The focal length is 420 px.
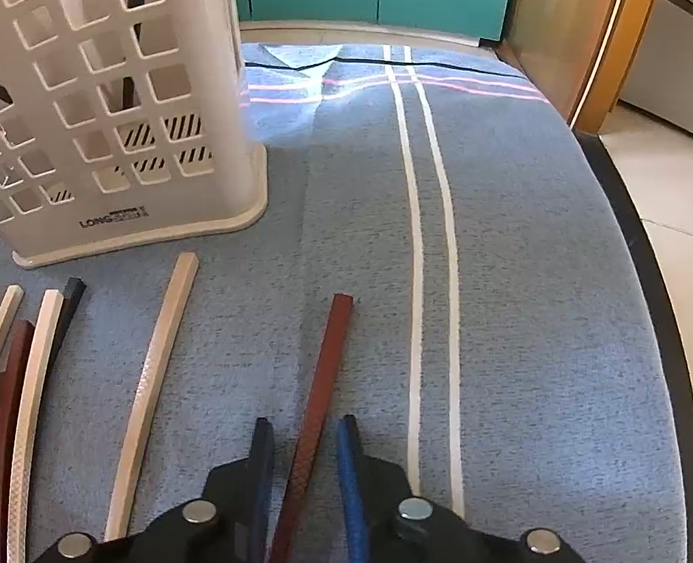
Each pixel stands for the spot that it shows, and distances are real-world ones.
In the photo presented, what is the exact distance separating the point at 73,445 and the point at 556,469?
0.166 meters

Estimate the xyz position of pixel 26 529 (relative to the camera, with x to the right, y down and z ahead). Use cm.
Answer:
(-11.3, 8.7, 9.8)

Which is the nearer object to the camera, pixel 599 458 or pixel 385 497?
pixel 385 497

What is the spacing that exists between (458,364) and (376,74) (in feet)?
0.601

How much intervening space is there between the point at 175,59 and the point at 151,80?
1.4cm

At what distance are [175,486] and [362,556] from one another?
7.5 cm

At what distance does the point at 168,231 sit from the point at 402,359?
0.111 m

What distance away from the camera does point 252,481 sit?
89mm

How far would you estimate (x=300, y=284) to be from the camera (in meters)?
0.158

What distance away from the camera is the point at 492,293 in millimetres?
152

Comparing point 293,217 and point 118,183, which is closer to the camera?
point 118,183

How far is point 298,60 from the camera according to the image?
252 mm

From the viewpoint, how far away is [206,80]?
12.1 cm

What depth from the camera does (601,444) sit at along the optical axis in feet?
0.375

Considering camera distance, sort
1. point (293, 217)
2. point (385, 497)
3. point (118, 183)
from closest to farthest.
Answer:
point (385, 497), point (118, 183), point (293, 217)

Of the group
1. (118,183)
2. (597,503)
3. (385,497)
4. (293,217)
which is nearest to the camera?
(385,497)

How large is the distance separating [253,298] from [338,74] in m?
0.161

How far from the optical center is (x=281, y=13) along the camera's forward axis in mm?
1210

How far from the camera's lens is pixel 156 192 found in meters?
0.154

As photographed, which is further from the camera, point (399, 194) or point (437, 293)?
point (399, 194)

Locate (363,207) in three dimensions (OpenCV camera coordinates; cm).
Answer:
(0.7, -3.2, 17.7)

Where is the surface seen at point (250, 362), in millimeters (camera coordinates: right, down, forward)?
(-33, 27, 140)

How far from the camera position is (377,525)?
7.4 cm
